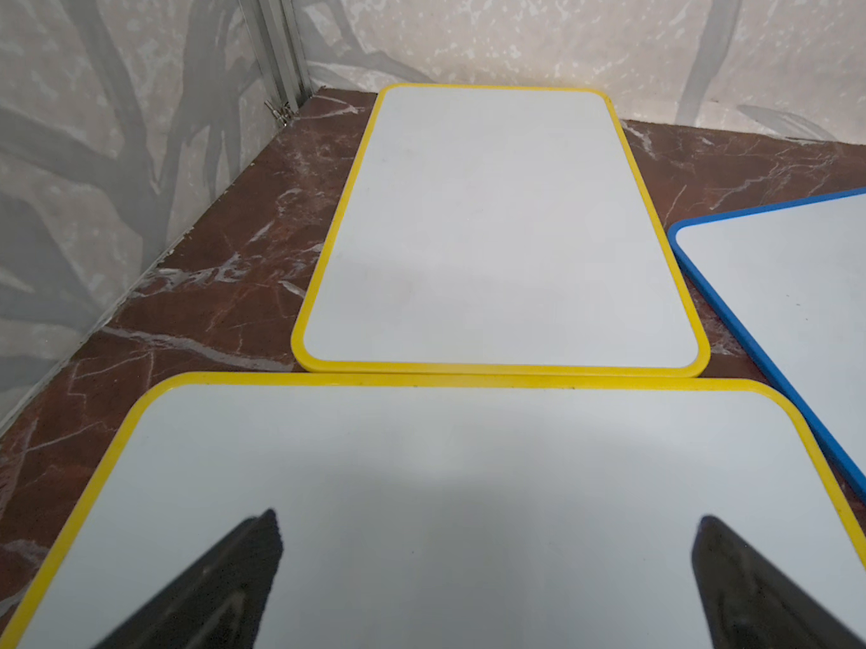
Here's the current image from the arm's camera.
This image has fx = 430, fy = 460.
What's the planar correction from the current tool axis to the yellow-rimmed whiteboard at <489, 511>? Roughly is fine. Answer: 4 mm to the right and 57 mm down
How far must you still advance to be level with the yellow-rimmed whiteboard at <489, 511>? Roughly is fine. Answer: 51 mm
